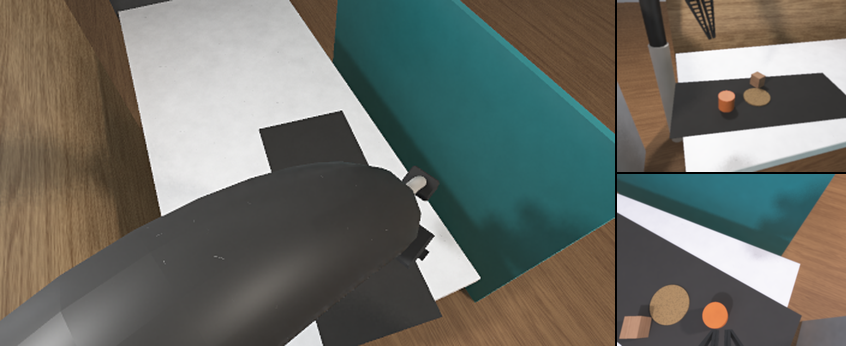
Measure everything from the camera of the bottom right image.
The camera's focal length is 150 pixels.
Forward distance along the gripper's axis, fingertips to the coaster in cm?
21.4 centimeters
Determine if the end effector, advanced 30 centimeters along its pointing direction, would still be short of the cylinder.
no
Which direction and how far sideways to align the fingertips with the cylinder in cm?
left by 1.8 centimeters
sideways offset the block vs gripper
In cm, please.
left by 16.6 centimeters
